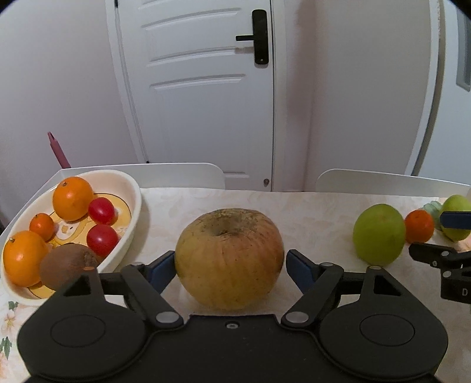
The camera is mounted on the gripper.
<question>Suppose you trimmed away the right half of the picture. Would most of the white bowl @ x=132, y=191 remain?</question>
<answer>Yes.</answer>
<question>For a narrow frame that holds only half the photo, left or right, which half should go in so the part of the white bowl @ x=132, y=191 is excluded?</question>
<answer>Right.</answer>
